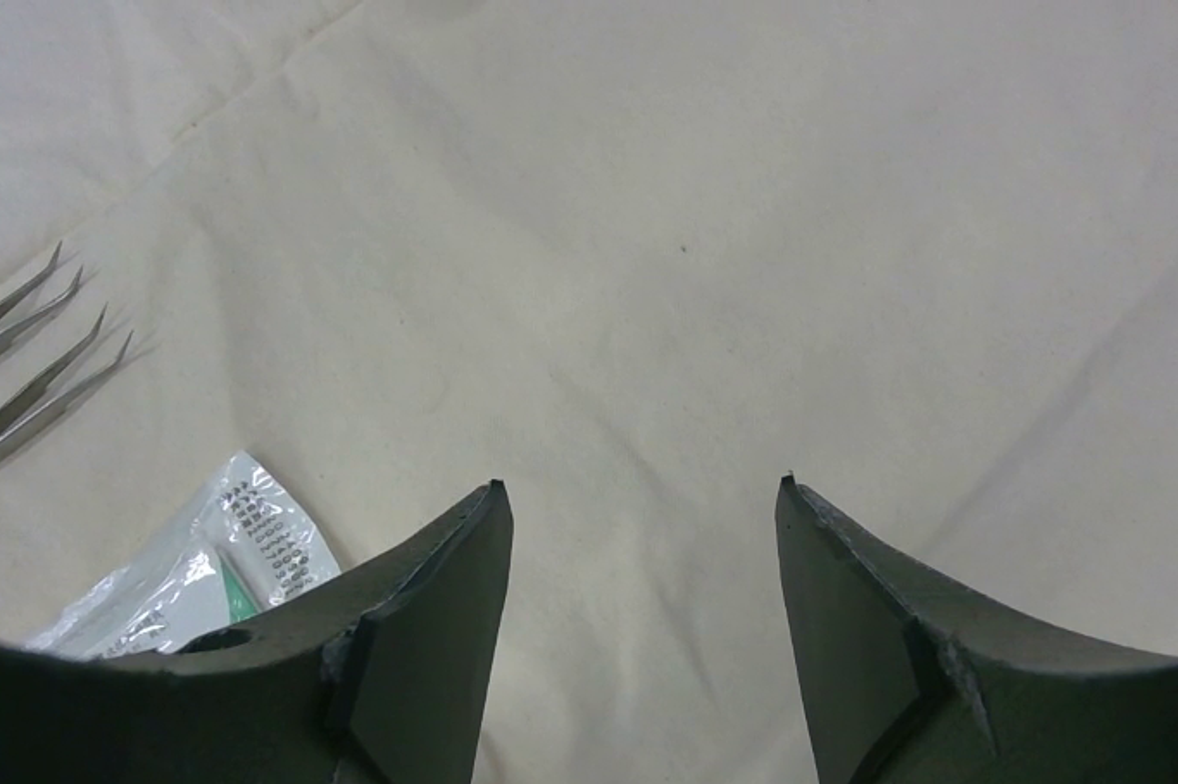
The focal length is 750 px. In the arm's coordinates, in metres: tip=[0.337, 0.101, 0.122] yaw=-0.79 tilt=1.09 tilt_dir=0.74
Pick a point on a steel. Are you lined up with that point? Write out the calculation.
Steel: at (990, 719)
Spot straight below the gripper: (618, 528)
Offset right in the picture ≈ 0.021 m
Offset up in the picture ≈ -0.025 m
Picture right, in the arm's axes = (cos(yaw), sin(yaw)) = (cos(-0.79), sin(-0.79)) = (0.704, -0.710)
Picture up, in the arm's axes = (-sin(yaw), cos(yaw)) = (0.710, 0.704)
Move = offset right · picture right + offset up · picture up = 0.021 · (0.704, -0.710) + (-0.025) · (0.710, 0.704) = (-0.003, -0.033) m
Target = tip + move = (0.337, 0.101) + (-0.003, -0.033) = (0.334, 0.068) m
Distance to move = √((-0.003)² + (-0.033)²) = 0.033 m
Lined up (within 0.02 m)? 0.033 ≥ 0.02, so no
